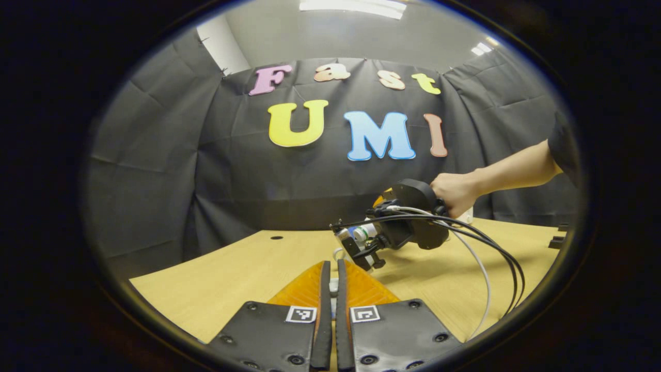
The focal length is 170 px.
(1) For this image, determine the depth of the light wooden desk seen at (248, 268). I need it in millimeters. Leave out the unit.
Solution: 370
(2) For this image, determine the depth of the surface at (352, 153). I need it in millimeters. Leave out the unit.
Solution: 836
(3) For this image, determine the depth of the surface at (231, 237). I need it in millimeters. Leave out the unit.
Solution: 803
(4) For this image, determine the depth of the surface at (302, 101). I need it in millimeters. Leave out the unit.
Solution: 857
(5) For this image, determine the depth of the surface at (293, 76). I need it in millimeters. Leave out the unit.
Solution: 877
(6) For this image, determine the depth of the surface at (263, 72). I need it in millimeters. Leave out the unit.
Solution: 860
